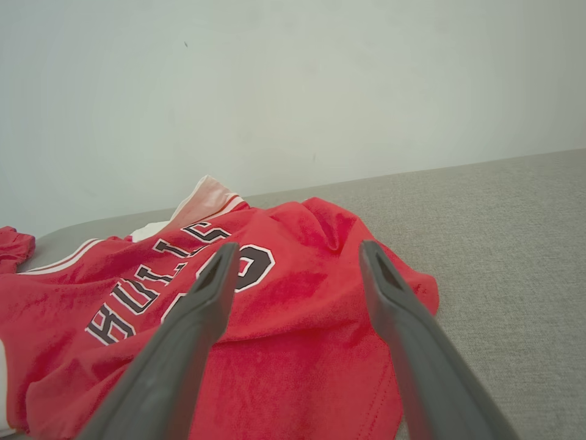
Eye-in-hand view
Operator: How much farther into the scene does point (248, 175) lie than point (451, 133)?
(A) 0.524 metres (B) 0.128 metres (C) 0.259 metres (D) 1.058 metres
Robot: B
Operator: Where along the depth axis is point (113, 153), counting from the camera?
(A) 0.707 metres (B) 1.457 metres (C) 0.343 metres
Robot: A
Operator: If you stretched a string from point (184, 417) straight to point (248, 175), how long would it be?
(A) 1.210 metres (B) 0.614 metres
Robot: B
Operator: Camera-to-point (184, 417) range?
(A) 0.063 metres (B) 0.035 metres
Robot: A
